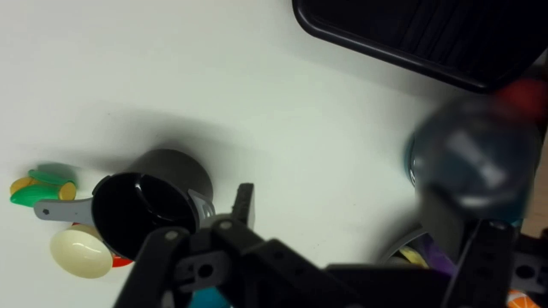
As the crow flies, the lid @ column 480, row 149 to the surface at column 224, row 197 is 291 mm.
The range from the camera to the lid @ column 480, row 149 is 277 mm.
Of the pair the surface at column 194, row 259 and the surface at column 224, row 197, the one farther out is the surface at column 224, row 197.
The surface at column 32, row 79 lies at roughly 365 mm from the camera.
The estimated distance from the surface at column 274, row 43 to the surface at column 281, row 116 is 82 mm.
Along the camera's viewing axis, the surface at column 281, row 116 is 369 mm out.
From the viewpoint of this photo, the surface at column 535, row 216 is 300 mm away.
Seen from the camera, the surface at column 274, row 43 lies at a depth of 337 mm.
